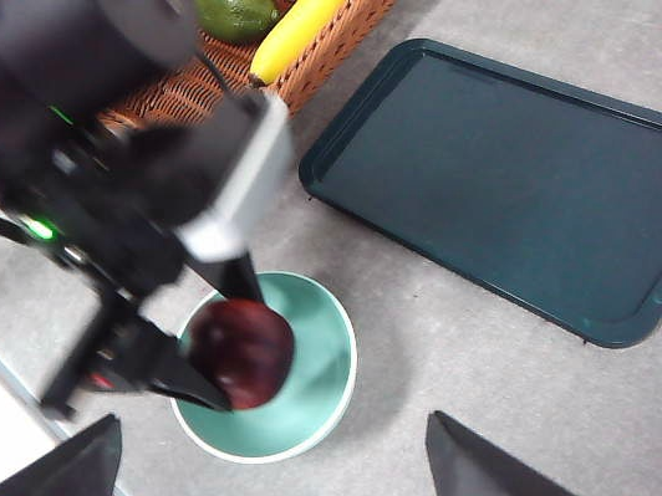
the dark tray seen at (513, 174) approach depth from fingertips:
0.291 metres.
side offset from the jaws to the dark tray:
Right: 0.166 metres.
